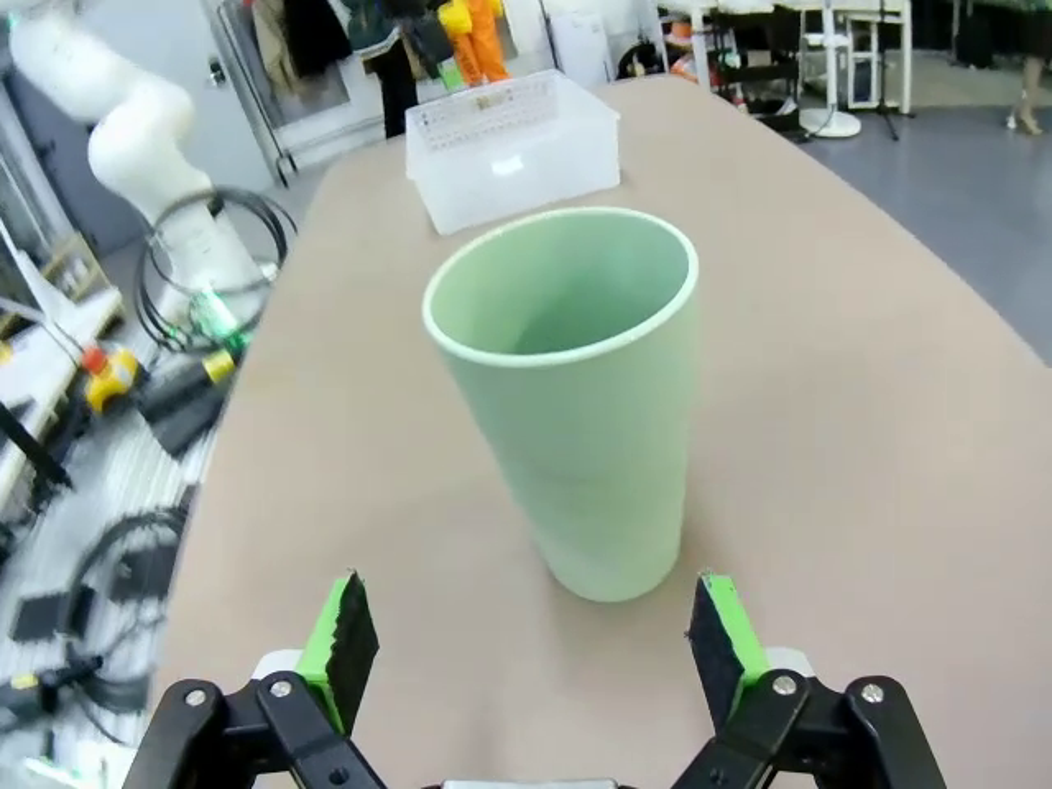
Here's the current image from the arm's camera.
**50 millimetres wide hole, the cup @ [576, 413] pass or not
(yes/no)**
No

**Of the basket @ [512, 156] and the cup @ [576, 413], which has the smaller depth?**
Looks like the cup.

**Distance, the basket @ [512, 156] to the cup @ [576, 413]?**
Close to 42.0 centimetres.

